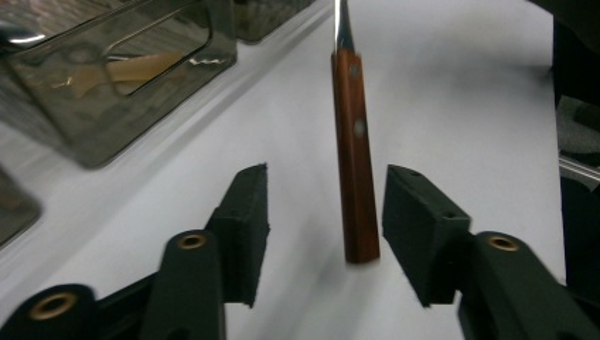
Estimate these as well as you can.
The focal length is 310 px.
What's the end-to-end length of the wooden handle at <358, 216>? Give it in mm. No need to be exact. Just the number.
=> 82
For my lab report, what is the width of the wooden handle at <358, 216>? Give it in mm. No need to be exact. Just the number.
=> 12
Let me know the depth of the wooden handle at <358, 216>. Give it in mm. No need to be exact. Just the number.
=> 106
